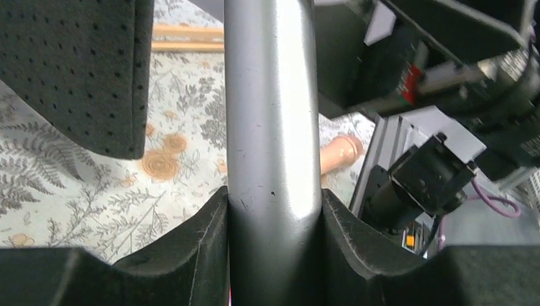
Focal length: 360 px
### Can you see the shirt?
no

### At what distance from the camera does the spot at pixel (493, 95) appear, in centimeters? Leave out the unit.
18.8

